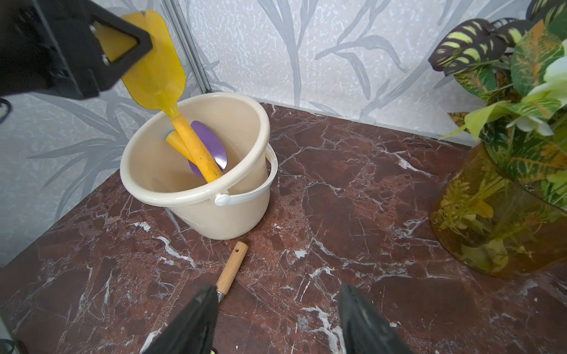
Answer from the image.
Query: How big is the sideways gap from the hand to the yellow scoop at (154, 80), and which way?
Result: 145 mm to the left
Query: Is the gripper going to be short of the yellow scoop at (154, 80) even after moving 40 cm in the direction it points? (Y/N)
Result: N
